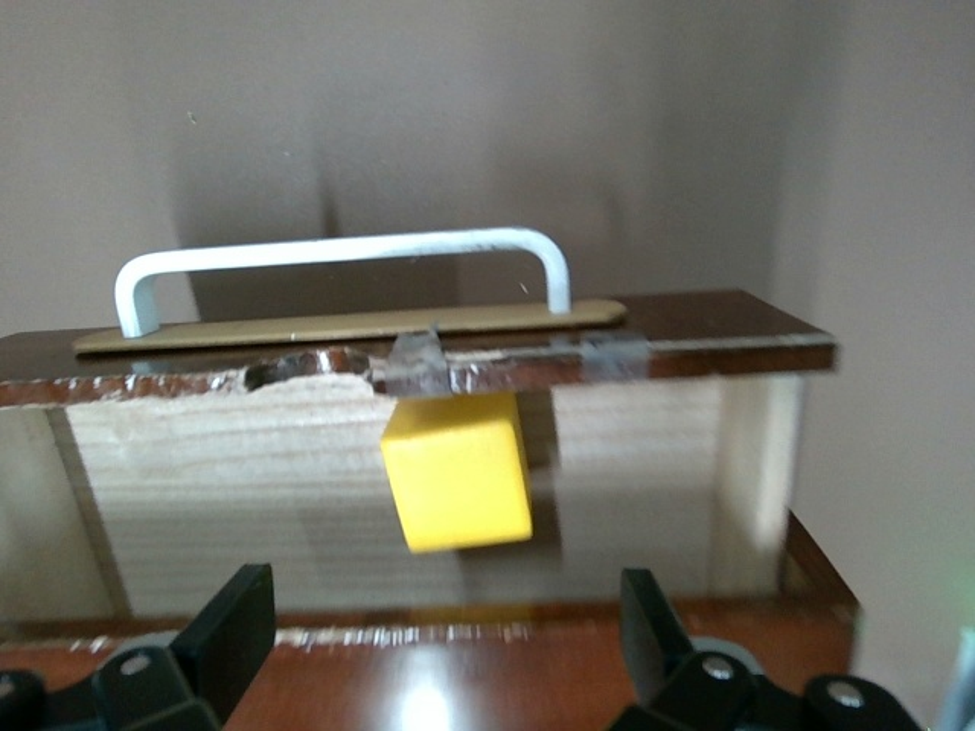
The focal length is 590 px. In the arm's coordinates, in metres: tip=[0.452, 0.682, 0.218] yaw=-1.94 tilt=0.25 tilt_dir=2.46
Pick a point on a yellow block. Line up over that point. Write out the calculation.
Yellow block: at (451, 450)
Where the gripper would land: (471, 479)
Gap right in the picture ≈ -0.007 m
Gap up in the picture ≈ 0.012 m
Picture right, in the arm's axes = (cos(yaw), sin(yaw)) = (cos(-1.94), sin(-1.94)) = (-0.361, -0.933)
Picture up, in the arm's axes = (-sin(yaw), cos(yaw)) = (0.933, -0.361)
Move = gap right × picture right + gap up × picture up = -0.007 × (-0.361, -0.933) + 0.012 × (0.933, -0.361) = (0.014, 0.002) m
Target = tip + move = (0.452, 0.682) + (0.014, 0.002) = (0.466, 0.684) m
Distance to move = √(0.014² + 0.002²) = 0.014 m
Already lined up (within 0.02 m)? 0.014 < 0.02, so yes
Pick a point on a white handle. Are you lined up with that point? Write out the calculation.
White handle: at (133, 282)
Where the gripper would land: (471, 479)
Gap right in the picture ≈ -0.125 m
Gap up in the picture ≈ 0.068 m
Picture right, in the arm's axes = (cos(yaw), sin(yaw)) = (cos(-1.94), sin(-1.94)) = (-0.361, -0.933)
Picture up, in the arm's axes = (-sin(yaw), cos(yaw)) = (0.933, -0.361)
Move = gap right × picture right + gap up × picture up = -0.125 × (-0.361, -0.933) + 0.068 × (0.933, -0.361) = (0.109, 0.092) m
Target = tip + move = (0.452, 0.682) + (0.109, 0.092) = (0.561, 0.774) m
Distance to move = √(0.109² + 0.092²) = 0.143 m
Lined up (within 0.02 m)? 0.143 ≥ 0.02, so no
